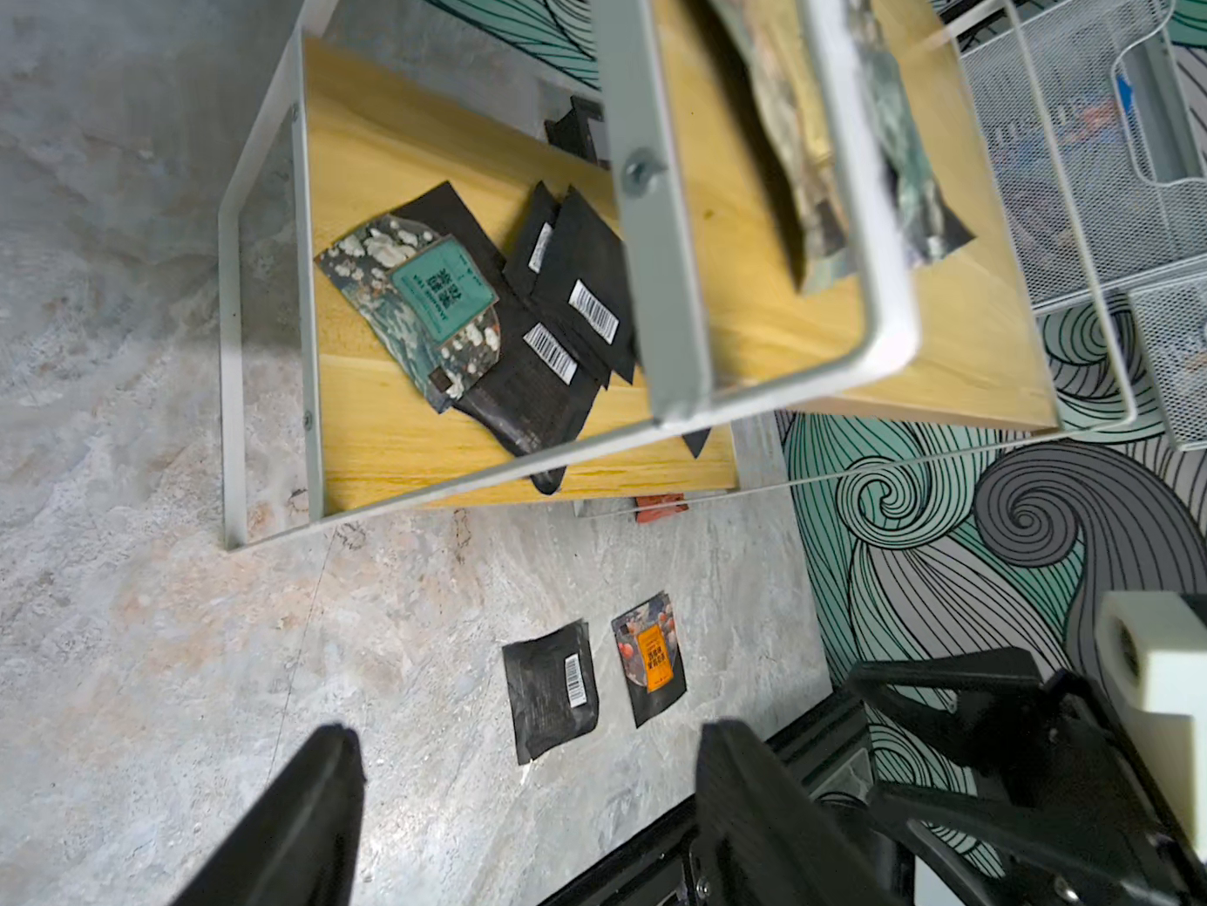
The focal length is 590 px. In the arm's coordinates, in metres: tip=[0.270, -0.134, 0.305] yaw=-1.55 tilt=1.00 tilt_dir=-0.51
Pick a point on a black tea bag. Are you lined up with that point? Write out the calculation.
Black tea bag: pixel (551, 689)
Going straight down, the gripper lands at: (187, 674)
Gap right in the picture ≈ 0.255 m
Gap up in the picture ≈ -0.018 m
Picture right, in the arm's axes = (cos(yaw), sin(yaw)) = (cos(-1.55), sin(-1.55)) = (0.021, -1.000)
Picture up, in the arm's axes = (-sin(yaw), cos(yaw)) = (1.000, 0.021)
Move = gap right × picture right + gap up × picture up = 0.255 × (0.021, -1.000) + (-0.018) × (1.000, 0.021) = (-0.013, -0.255) m
Goal = tip + move = (0.270, -0.134) + (-0.013, -0.255) = (0.257, -0.389) m
Length of the move = √((-0.013)² + (-0.255)²) = 0.255 m
Lined up (within 0.02 m)? 0.255 ≥ 0.02, so no
